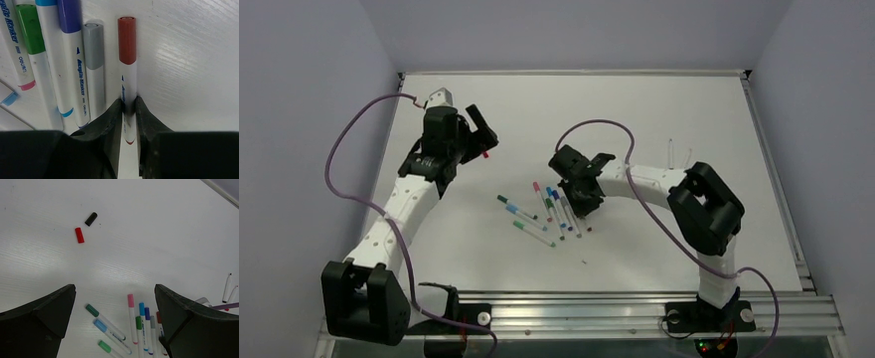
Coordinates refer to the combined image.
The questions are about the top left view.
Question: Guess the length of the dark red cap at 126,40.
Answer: 0.032 meters, roughly.

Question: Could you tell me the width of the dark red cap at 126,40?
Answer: It's about 0.011 meters across.

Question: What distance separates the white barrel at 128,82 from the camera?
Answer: I'd say 0.128 meters.

